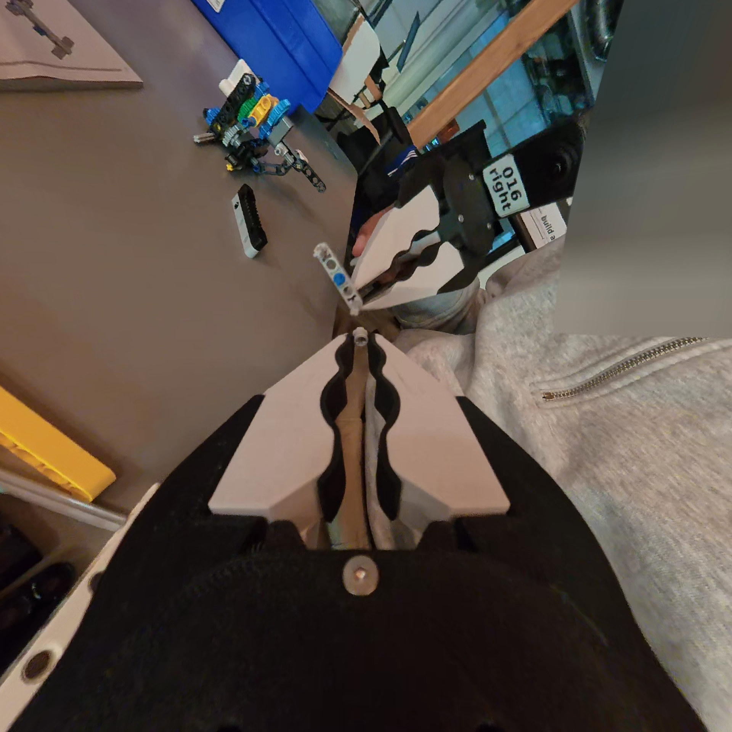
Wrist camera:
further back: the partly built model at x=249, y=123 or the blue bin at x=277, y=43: The blue bin
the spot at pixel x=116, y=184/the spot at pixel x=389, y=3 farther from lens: The spot at pixel x=389, y=3
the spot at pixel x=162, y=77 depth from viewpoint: 23 cm
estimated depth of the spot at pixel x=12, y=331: 10 cm
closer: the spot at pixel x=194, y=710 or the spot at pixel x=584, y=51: The spot at pixel x=194, y=710
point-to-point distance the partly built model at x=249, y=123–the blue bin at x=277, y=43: 25 cm
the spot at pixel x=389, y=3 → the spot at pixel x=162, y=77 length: 318 cm
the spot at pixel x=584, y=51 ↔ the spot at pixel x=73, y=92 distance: 472 cm
